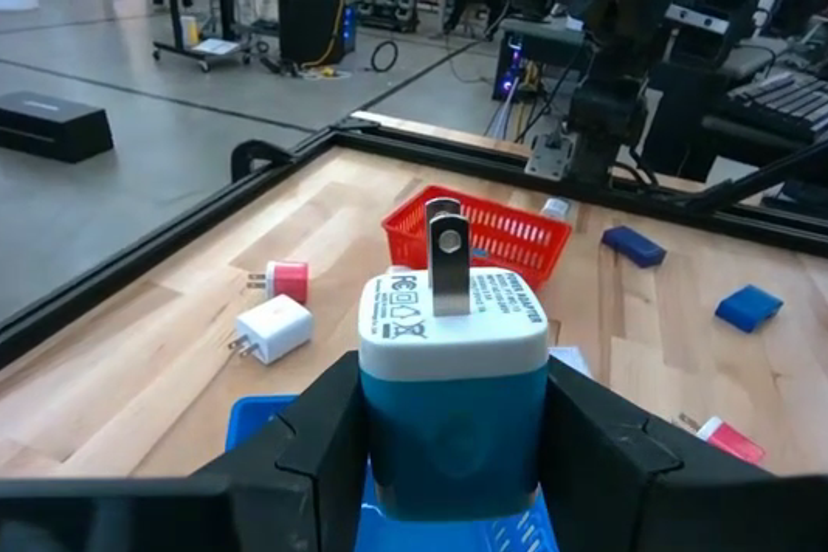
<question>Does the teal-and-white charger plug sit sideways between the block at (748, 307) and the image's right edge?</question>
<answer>no</answer>
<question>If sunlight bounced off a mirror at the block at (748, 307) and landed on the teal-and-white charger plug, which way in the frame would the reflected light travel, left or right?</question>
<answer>left</answer>
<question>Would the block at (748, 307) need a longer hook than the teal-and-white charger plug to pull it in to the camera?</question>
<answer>yes</answer>
